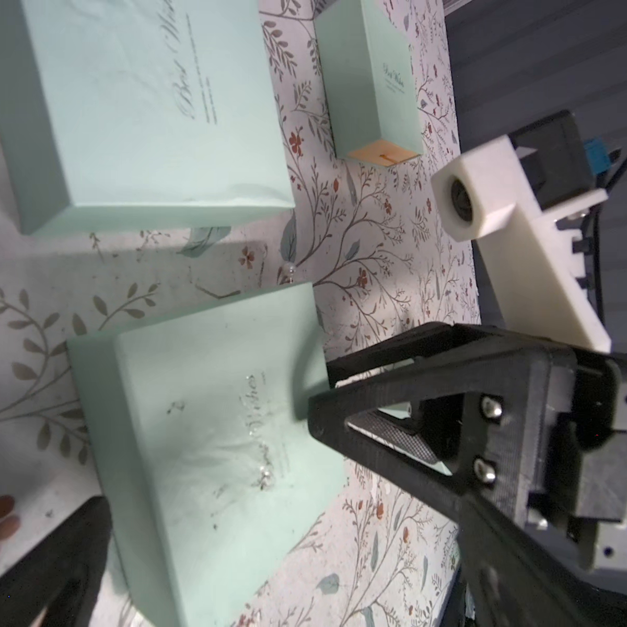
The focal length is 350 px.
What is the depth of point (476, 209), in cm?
13.1
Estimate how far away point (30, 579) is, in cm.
6.7
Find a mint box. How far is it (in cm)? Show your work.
Location: (197, 386)
Edges: (188, 313), (257, 590)
Apparent span = sqrt((257 - 188)^2 + (590 - 313)^2) = 285 px
Actual span ≈ 9.1 cm
Distance = focal length * actual span / apparent span = 350 * 9.1 / 285 = 11.2 cm
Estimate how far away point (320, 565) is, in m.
0.21
